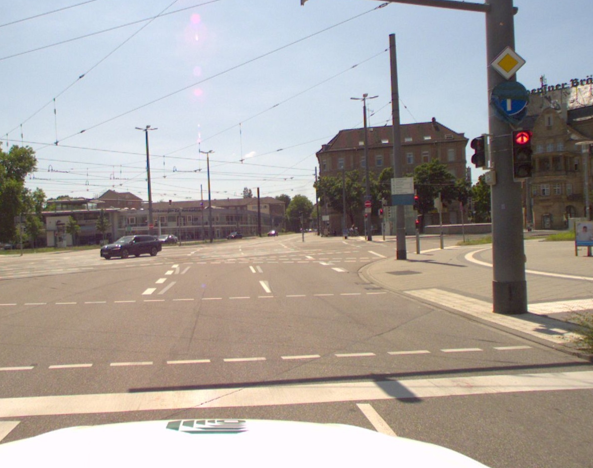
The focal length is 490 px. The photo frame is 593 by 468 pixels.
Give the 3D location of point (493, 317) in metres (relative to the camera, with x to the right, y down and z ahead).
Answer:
(3.21, 1.40, 9.14)

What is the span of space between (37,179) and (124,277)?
1600 centimetres

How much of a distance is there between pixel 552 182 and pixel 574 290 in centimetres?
8372

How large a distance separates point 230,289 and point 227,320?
4.92m

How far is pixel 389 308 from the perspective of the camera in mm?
10240

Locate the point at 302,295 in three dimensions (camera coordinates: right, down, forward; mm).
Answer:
(24, 1481, 12173)

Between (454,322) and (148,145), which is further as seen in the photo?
(148,145)

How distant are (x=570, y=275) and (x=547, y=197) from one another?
3177 inches

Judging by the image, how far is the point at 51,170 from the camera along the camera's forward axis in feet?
83.2

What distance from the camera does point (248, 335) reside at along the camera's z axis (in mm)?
7289

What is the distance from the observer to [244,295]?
1227 centimetres

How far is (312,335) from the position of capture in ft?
24.3

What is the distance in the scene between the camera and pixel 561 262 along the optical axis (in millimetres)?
17820

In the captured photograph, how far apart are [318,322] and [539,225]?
89.4 m

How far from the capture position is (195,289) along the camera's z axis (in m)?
13.6

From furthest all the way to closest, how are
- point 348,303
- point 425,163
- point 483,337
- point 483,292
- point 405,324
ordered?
1. point 425,163
2. point 483,292
3. point 348,303
4. point 405,324
5. point 483,337

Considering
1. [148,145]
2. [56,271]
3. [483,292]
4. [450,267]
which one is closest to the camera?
[483,292]

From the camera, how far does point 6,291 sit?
12.8m

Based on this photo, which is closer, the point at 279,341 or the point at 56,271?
the point at 279,341

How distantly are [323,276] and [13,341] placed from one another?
1162 centimetres

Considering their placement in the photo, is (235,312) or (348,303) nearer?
(235,312)

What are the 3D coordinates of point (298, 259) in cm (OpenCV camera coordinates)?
(-16, 129, 2597)

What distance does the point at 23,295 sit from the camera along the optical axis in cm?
1202
